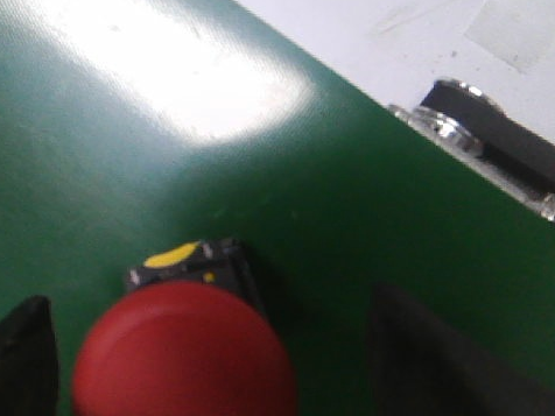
Query: Left or right of the gripper: the belt? Use a full sentence.
Result: In the photo, the belt is found to the left of the gripper.
Query: How far would my fingertips travel in a straight line to get to the red button? Use a full sentence.
Result: The separation between the fingertips and the red button measures 1.7 centimetres.
Query: how far forward must the claw go to be level with the belt
Use a full sentence.
Result: The approach-axis offset between the TCP and the belt is 6.7 centimetres.
Query: In the wrist cam, what up/down offset separates the end effector's pointing axis from the belt? Use a full sentence.
Result: The vertical component of the belt's offset from the gripper axis, in the wrist image, is 2.7 centimetres up.
